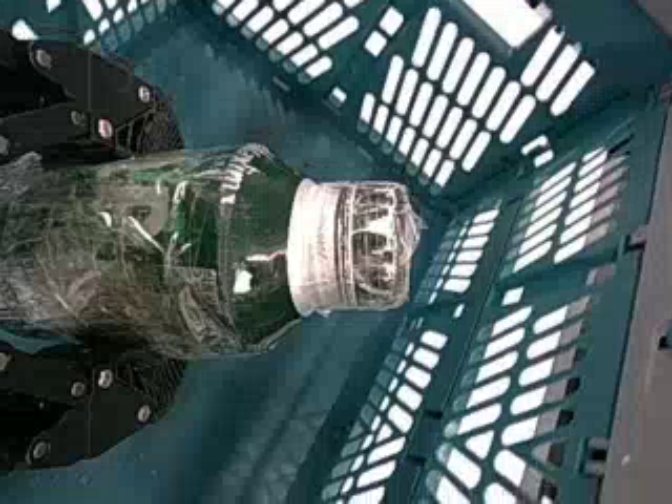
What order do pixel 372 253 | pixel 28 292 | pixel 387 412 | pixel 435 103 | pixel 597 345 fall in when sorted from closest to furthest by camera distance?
pixel 372 253 → pixel 28 292 → pixel 597 345 → pixel 387 412 → pixel 435 103

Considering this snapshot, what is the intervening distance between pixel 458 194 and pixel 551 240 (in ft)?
0.484

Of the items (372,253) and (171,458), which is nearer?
(372,253)

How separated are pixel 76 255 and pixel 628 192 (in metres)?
0.235

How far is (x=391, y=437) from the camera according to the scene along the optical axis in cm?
26.0

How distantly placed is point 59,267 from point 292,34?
0.265 m

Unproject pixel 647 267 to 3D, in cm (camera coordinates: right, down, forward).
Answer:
(12.2, 0.6, 17.3)

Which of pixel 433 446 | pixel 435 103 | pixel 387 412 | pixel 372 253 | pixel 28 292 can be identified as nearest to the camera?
pixel 372 253

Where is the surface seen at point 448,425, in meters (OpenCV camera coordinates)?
(0.055, 0.085, 0.222)

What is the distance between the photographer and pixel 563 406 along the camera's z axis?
17.1 cm

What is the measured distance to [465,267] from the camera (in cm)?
31.5

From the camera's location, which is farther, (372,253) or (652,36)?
(652,36)

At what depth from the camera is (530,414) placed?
183 mm

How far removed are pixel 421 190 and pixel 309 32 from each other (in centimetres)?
15.9

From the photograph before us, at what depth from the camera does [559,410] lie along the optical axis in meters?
0.171

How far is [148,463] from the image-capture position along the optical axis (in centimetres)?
27.8

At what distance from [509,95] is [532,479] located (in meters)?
0.232

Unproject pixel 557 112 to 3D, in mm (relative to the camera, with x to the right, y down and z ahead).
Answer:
(143, -90, 288)

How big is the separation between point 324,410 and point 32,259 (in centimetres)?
22.5

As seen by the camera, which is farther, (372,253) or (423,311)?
(423,311)

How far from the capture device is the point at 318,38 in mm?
334

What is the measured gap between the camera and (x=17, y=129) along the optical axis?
0.403ft

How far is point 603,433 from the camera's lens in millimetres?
148
